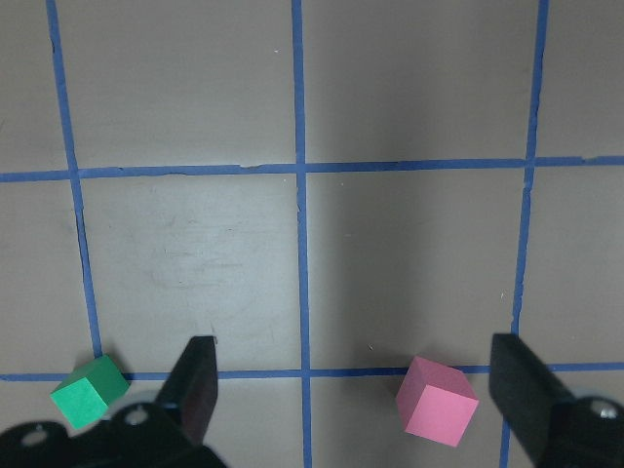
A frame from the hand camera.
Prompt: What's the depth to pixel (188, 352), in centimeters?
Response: 13.1 cm

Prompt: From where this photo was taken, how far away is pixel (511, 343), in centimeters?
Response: 13.2 cm

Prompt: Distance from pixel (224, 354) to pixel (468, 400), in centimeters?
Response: 26.8 cm

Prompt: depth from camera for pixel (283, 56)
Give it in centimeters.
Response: 44.6 cm

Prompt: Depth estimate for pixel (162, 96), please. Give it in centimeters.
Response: 45.4 cm

